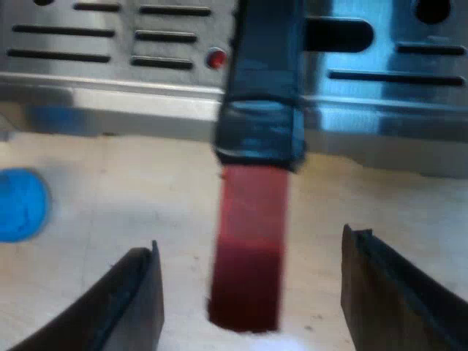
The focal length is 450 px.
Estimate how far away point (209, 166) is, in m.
0.294
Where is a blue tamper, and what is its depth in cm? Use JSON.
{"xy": [18, 205], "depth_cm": 28.7}
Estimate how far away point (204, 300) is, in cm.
27.6
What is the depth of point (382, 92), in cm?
22.6
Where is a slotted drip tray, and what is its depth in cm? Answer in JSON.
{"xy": [110, 44], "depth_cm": 26.1}
